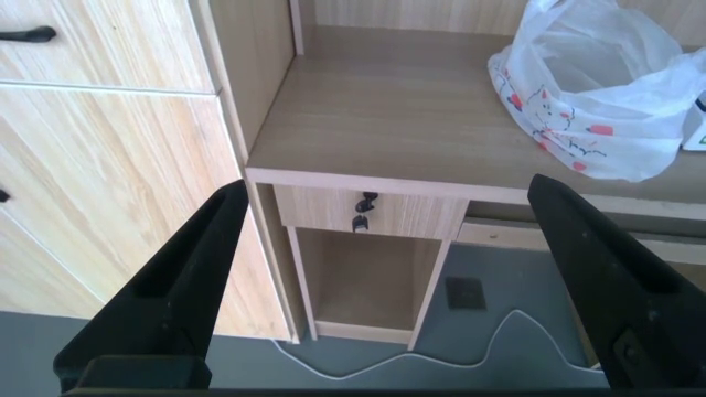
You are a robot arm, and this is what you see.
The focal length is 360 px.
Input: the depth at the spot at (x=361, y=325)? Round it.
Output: About 97 centimetres from the camera.
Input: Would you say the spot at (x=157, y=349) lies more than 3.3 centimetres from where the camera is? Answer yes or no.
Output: yes
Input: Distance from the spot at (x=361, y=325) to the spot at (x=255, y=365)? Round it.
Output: 33 centimetres or so.
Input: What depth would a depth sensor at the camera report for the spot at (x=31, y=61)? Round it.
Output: 40 centimetres, roughly.
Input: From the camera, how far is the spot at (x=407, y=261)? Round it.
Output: That's 108 centimetres.
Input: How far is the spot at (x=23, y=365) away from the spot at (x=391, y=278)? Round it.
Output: Roughly 107 centimetres.
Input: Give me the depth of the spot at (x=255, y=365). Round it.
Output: It's roughly 102 centimetres from the lens.
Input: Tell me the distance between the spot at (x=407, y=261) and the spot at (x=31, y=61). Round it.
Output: The distance is about 92 centimetres.
